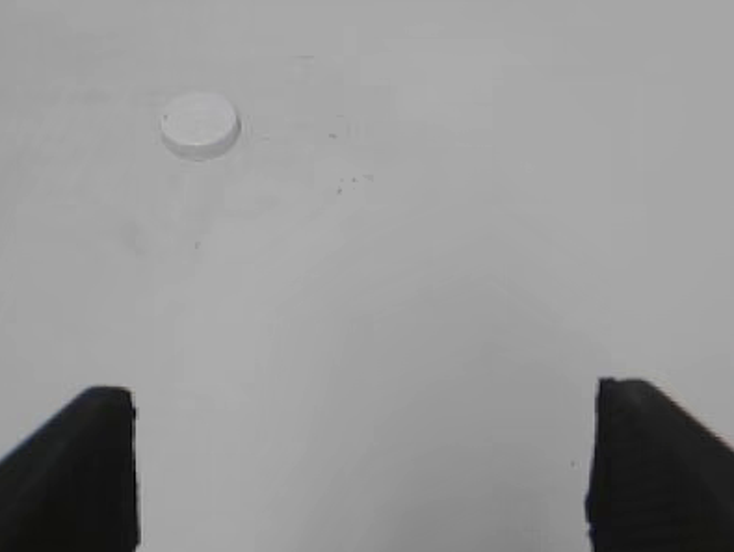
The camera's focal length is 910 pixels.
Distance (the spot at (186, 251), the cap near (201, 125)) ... 80 mm
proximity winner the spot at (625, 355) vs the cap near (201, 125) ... the spot at (625, 355)
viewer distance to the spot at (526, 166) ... 466 mm
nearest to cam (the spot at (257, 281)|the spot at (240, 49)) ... the spot at (257, 281)
